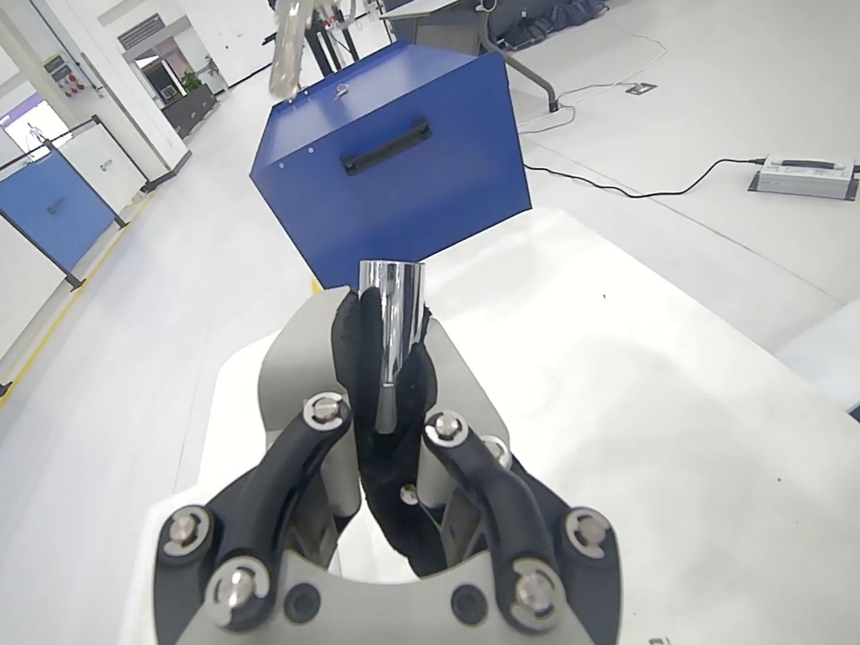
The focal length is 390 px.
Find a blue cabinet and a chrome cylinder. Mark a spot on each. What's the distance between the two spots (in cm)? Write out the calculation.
Blue cabinet: at (398, 178), depth ≈ 61.0 cm
Chrome cylinder: at (391, 311), depth ≈ 11.1 cm
Offset in the image plane ≈ 23.2 cm
Depth offset = 61.0 − 11.1 = 49.9 cm
Straight-line distance = √(offset in the image plane² + depth offset²) = √(23.2² + 49.9²) = 55.0 cm
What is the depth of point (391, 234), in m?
0.66
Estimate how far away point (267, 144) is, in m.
0.71
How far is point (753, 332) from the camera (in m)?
0.95
